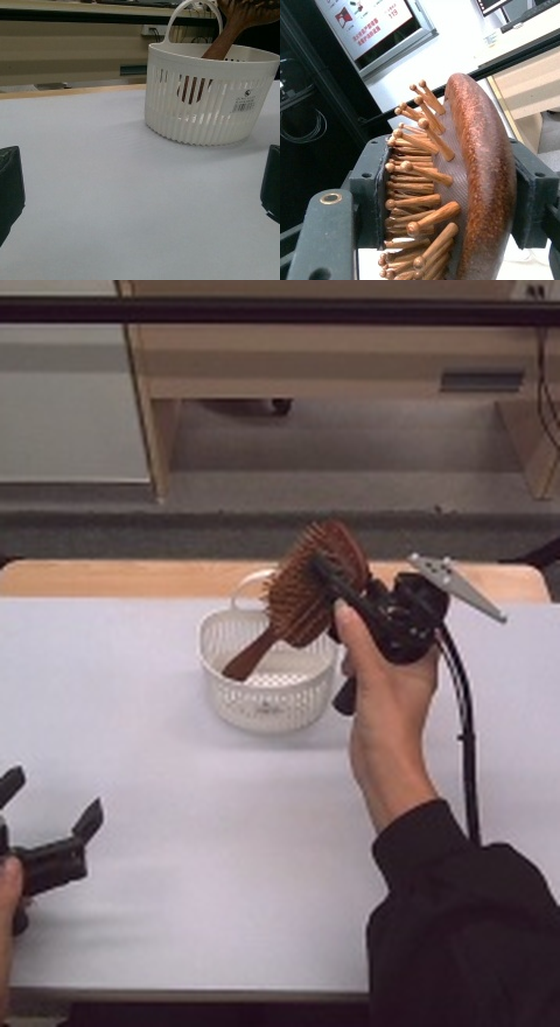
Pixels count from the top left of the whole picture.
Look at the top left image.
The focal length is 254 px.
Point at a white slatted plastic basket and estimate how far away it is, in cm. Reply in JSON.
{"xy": [210, 97], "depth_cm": 26.8}
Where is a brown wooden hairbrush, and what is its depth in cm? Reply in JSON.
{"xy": [232, 32], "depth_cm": 29.8}
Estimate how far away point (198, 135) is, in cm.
29.3
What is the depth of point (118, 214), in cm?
19.9
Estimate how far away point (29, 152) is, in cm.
27.0
